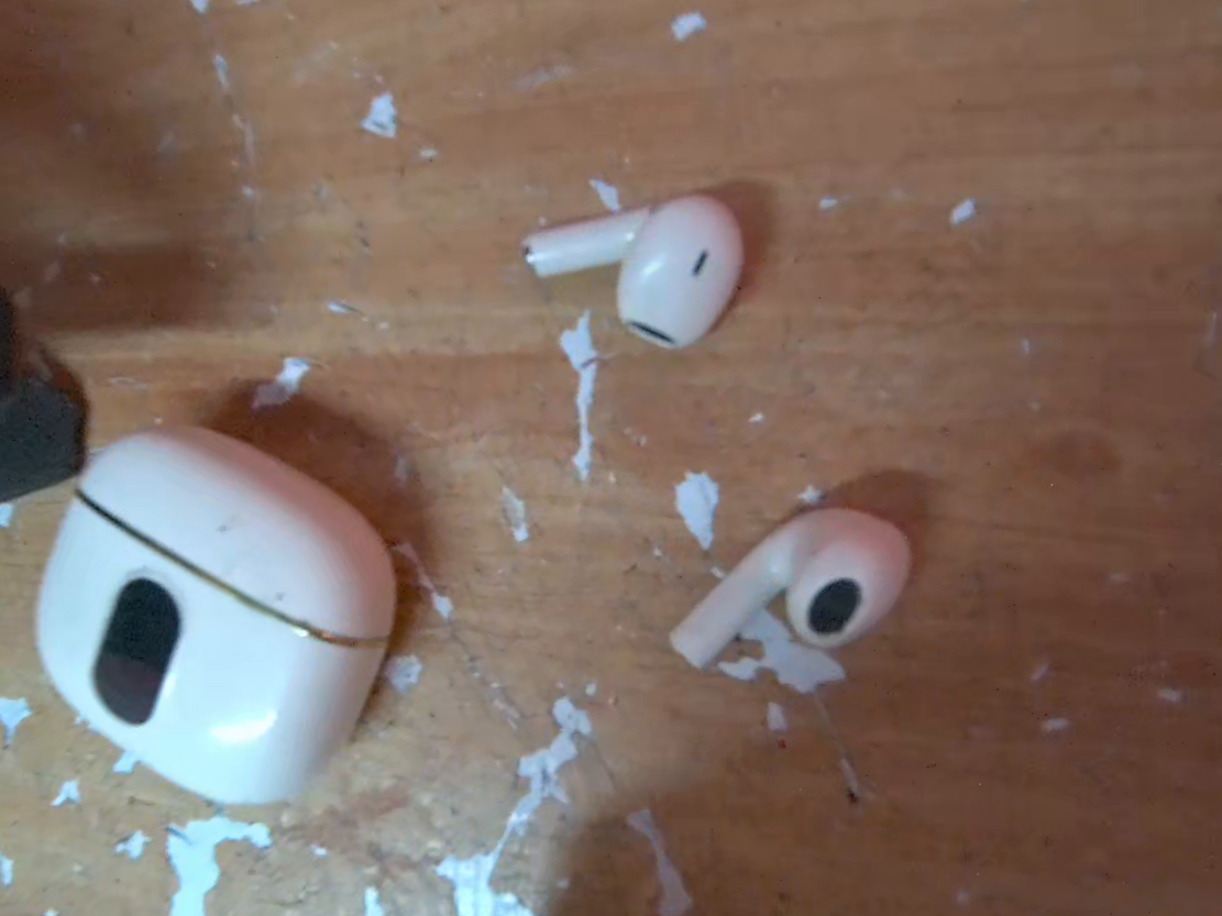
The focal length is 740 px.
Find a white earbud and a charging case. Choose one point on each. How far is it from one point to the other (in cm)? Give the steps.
White earbud: pixel (836, 555), depth ≈ 8.5 cm
Charging case: pixel (220, 574), depth ≈ 9.9 cm
Gap across the image ≈ 7.7 cm
Depth gap = 9.9 - 8.5 = 1.4 cm
Total distance = √(gap across the image² + depth gap²) = √(7.7² + 1.4²) = 7.8 cm
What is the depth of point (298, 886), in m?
0.120
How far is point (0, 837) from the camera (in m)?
0.138
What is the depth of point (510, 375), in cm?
11.5
